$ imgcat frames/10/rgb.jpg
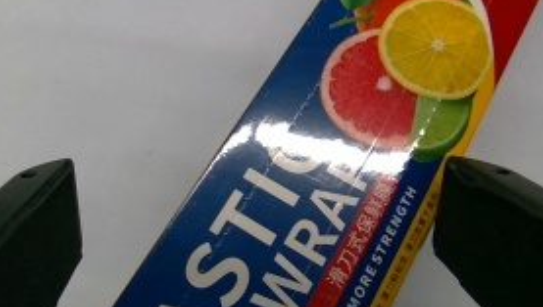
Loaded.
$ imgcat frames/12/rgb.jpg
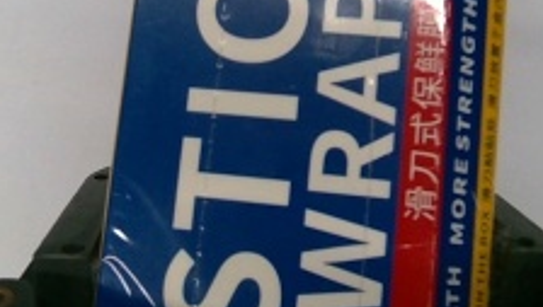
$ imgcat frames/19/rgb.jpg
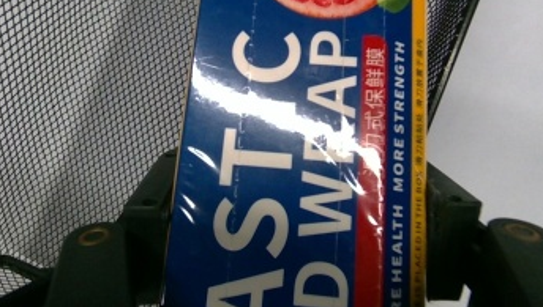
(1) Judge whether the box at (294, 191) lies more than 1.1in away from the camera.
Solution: yes
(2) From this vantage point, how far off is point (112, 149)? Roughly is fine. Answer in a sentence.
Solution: The camera is separated from point (112, 149) by 8in.
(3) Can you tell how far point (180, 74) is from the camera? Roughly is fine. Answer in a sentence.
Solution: The depth of point (180, 74) is 8in.
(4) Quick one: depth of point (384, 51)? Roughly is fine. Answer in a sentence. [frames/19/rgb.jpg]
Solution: The z-distance from the camera to point (384, 51) is 3in.
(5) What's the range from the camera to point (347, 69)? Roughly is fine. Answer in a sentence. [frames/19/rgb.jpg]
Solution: Along the camera's viewing axis, point (347, 69) is 3in out.
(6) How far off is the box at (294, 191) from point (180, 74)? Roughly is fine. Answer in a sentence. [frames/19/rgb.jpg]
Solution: Point (180, 74) and the box at (294, 191) sit about 6in from each other.
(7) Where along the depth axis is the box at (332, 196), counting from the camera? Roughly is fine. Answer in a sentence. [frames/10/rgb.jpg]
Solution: Seen from the camera, the box at (332, 196) lies at a depth of 4in.
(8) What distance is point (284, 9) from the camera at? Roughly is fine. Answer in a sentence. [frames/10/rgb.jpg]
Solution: The distance from the camera to point (284, 9) is 7in.
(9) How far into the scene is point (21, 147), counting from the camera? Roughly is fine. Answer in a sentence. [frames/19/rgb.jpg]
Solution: Point (21, 147) has a depth from the camera of 8in.
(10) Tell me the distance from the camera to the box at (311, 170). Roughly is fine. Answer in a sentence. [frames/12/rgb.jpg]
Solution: The box at (311, 170) is at a depth of 3in.
